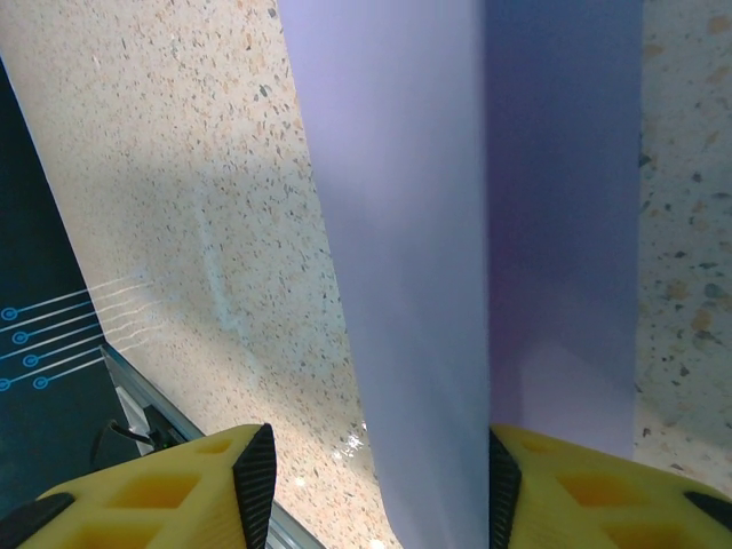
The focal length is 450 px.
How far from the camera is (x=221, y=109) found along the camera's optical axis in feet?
0.623

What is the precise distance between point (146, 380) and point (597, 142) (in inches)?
22.00

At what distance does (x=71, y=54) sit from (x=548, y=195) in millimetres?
361

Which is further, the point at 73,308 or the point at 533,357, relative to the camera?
the point at 73,308

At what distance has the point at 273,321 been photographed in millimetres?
220

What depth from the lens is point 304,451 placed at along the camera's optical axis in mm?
246

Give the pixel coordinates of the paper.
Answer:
(458, 229)

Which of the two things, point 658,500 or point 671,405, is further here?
point 671,405

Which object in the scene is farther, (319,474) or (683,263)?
(319,474)

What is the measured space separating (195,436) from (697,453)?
0.414 m

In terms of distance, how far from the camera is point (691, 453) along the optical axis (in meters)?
0.096

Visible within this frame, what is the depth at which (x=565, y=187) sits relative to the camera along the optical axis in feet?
0.316

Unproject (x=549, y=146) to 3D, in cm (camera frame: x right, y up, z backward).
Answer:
(3.9, 2.8, -9.6)

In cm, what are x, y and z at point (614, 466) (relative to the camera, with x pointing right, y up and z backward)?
(3.9, -2.9, -7.0)

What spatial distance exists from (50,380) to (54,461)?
5.13 inches

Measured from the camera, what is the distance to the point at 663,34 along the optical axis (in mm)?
76

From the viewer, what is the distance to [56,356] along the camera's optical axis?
0.653m

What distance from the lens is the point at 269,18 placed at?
0.148 meters
